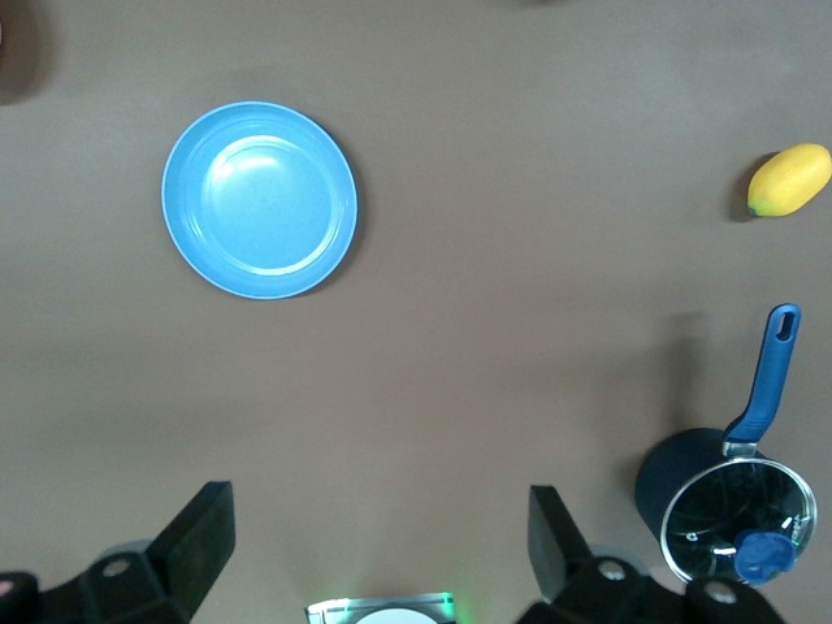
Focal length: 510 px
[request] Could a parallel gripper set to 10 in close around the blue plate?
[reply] Yes
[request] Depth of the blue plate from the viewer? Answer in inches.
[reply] 20.9
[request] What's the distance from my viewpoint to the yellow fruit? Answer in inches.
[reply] 19.8
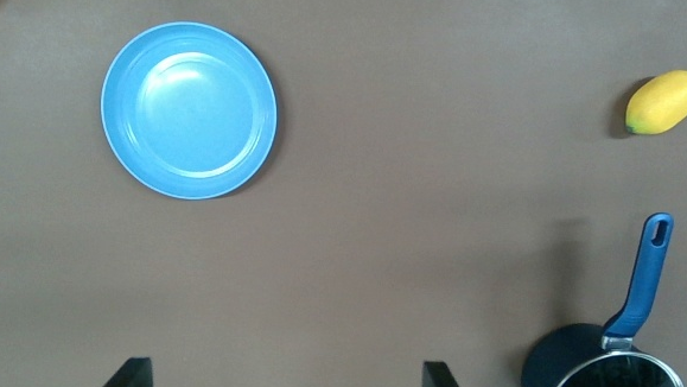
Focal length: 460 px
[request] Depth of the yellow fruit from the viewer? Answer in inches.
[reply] 20.1
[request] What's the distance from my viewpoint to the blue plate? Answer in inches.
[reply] 21.3
